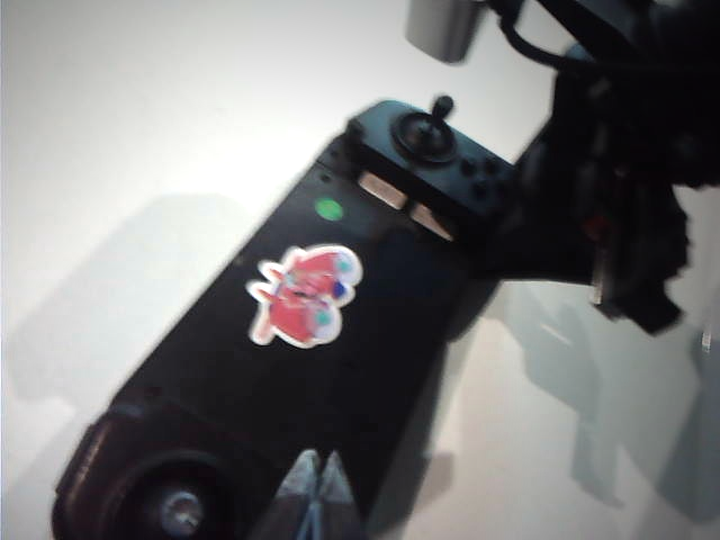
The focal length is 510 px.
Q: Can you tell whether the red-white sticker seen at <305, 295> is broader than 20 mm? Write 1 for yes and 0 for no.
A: 1
